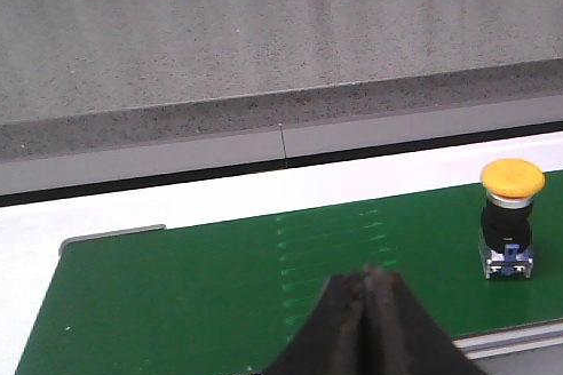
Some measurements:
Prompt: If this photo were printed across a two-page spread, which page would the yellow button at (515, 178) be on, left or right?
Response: right

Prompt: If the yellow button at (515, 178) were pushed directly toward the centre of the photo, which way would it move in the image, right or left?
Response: left

